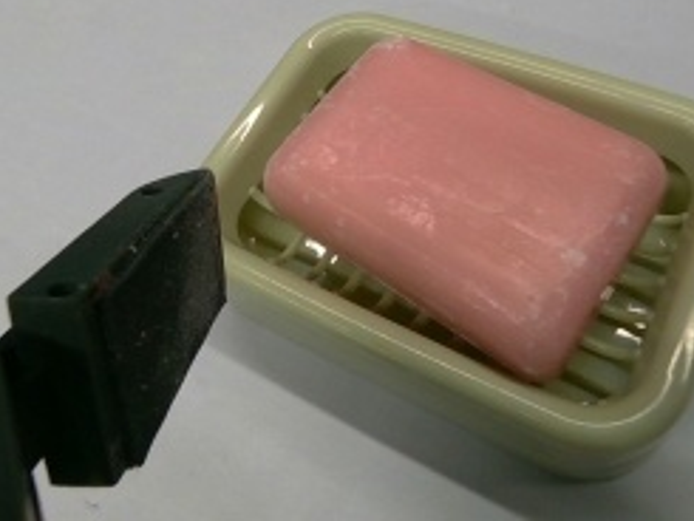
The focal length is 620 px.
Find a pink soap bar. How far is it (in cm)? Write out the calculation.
Location: (460, 185)
Edge pixels: (329, 92), (609, 279)
Size in pixels = sqrt((609 - 329)^2 + (279 - 92)^2) = 337 px
Real size ≈ 7.3 cm
Distance = focal length * real size / size in pixels = 620 * 7.3 / 337 = 13.4 cm
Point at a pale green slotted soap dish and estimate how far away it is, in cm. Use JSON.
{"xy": [590, 420], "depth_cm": 11.2}
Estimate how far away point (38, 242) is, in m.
0.190
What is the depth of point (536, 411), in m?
0.114
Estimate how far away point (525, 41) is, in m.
0.203
